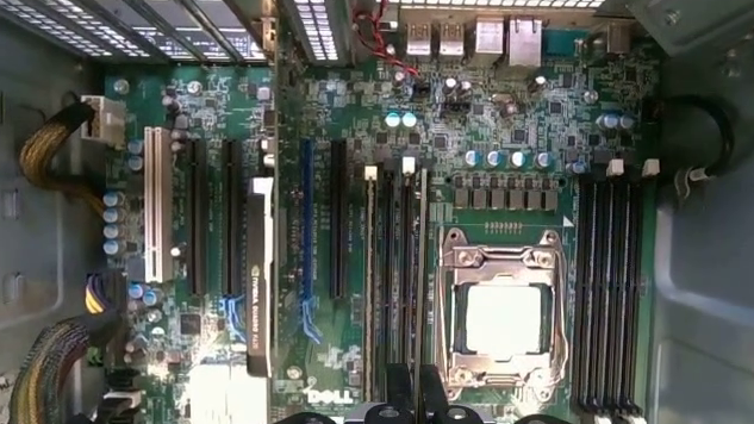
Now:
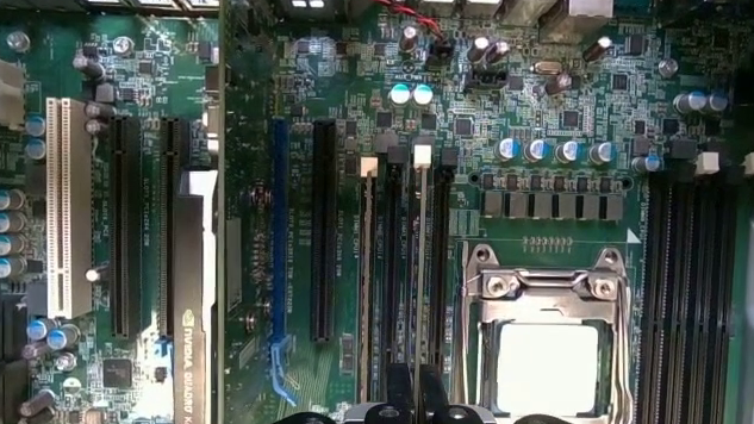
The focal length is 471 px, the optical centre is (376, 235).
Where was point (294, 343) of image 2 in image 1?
[318, 302]
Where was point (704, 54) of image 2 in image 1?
[618, 86]
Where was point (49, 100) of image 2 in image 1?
[146, 129]
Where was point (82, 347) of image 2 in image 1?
[165, 305]
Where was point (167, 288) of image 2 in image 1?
[228, 260]
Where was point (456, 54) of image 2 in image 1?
[434, 89]
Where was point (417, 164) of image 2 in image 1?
[405, 171]
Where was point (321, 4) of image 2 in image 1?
[335, 57]
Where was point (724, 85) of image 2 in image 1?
[634, 108]
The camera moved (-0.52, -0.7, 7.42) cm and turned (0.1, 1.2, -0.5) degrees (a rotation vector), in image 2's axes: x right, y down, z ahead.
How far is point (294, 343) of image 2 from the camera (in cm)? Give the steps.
In image 1: (318, 302)
Lens distortion: small
Corrected for the turn = (318, 302) rotated by (-0.1, -1.2, 0.5) degrees = (307, 302)
Disparity in y = 302 - 343 = -41 px
Pixels from centre = 302 - 235 = 67 px
Depth = (focal length × move down - pixels from centre × move ahead) / disparity = (471 × (-0.7) - 67 × 7.42) / (-41) = (-329.7 - 497.14) / (-41) = -826.84 / (-41) = 20.2 cm
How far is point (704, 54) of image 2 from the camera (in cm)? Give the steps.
In image 1: (618, 86)
Lens distortion: small
Corrected for the turn = (618, 86) rotated by (-0.1, -1.2, 0.5) degrees = (607, 91)
Disparity in x = 607 - 704 = -97 px
Pixels from centre = 607 - 376 = 231 px
Depth = (focal length × move right - pixels from centre × move ahead) / disparity = (471 × (-0.52) - 231 × 7.42) / (-97) = (-244.92 - 1714.02) / (-97) = -1958.94 / (-97) = 20.2 cm
